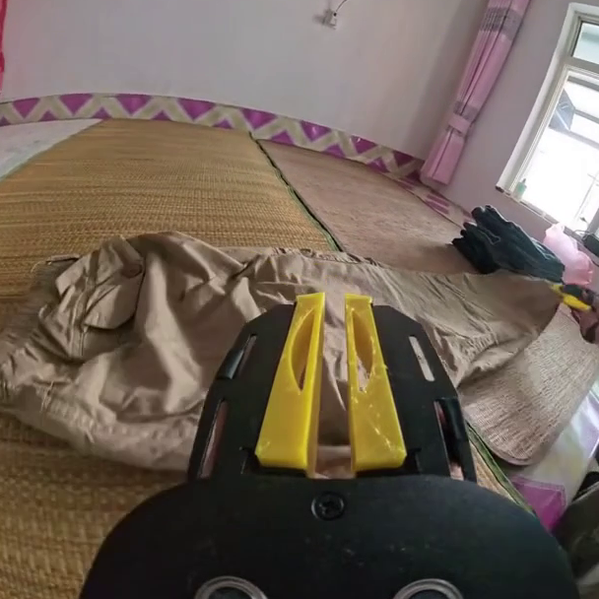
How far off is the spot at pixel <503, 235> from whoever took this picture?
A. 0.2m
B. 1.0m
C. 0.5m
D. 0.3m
B
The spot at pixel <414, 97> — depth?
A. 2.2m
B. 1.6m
A
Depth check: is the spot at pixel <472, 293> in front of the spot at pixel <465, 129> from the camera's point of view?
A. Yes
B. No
A
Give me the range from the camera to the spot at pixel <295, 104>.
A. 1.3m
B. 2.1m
B
